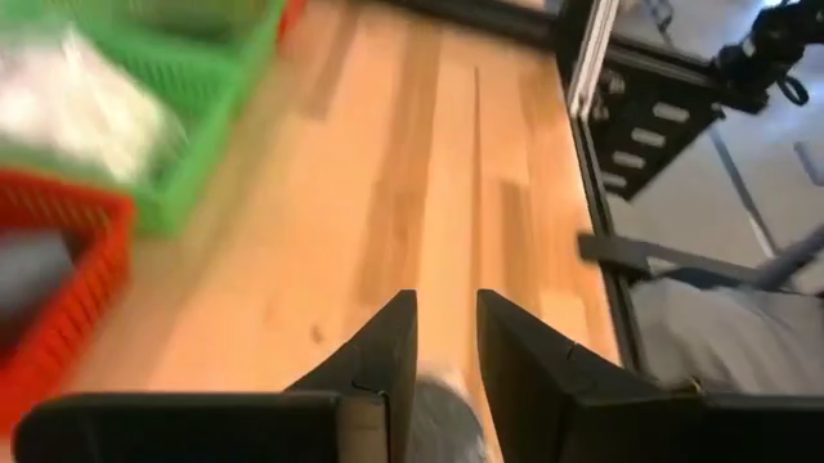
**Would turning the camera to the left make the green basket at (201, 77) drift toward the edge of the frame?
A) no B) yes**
A)

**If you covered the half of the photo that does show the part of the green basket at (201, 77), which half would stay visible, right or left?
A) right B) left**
A)

